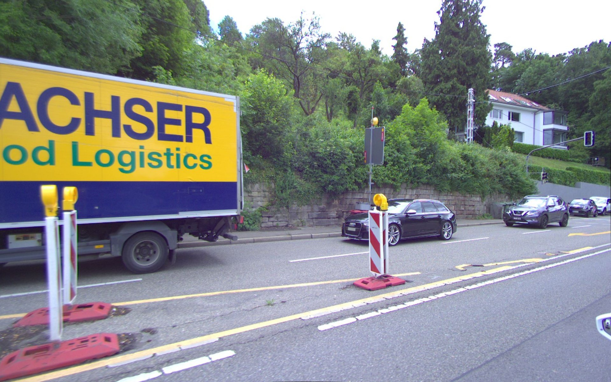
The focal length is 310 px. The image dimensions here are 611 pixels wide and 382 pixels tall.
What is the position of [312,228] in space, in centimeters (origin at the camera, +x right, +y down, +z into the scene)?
(16, 131, 1208)

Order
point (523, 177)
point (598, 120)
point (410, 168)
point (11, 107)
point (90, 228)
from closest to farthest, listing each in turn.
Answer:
1. point (11, 107)
2. point (90, 228)
3. point (410, 168)
4. point (523, 177)
5. point (598, 120)

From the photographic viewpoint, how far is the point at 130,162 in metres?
5.65

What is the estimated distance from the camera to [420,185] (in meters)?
17.4

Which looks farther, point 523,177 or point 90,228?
point 523,177

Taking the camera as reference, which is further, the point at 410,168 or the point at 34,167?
the point at 410,168

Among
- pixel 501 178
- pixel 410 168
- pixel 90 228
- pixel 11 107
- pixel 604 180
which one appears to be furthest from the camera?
pixel 604 180

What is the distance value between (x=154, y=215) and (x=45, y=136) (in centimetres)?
201

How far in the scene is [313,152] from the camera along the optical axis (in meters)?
14.5

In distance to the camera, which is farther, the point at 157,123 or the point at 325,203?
the point at 325,203

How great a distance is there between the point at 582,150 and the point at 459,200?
49.6 m

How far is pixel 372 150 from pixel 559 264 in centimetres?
840

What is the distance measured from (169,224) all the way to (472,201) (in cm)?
1963

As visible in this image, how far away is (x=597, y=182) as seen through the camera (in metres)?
35.8

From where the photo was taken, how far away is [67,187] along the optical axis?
381cm

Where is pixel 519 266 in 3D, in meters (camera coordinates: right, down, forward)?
(4.65, 1.55, 6.90)

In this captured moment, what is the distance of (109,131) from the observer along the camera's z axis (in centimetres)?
544

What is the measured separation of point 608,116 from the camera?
45.7m

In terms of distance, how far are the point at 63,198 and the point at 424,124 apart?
18984 millimetres

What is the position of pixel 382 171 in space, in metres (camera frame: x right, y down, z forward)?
(3.68, -1.06, 15.53)

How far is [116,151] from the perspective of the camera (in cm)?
552

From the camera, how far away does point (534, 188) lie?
25.4 metres

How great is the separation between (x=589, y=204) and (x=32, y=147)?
1464 inches
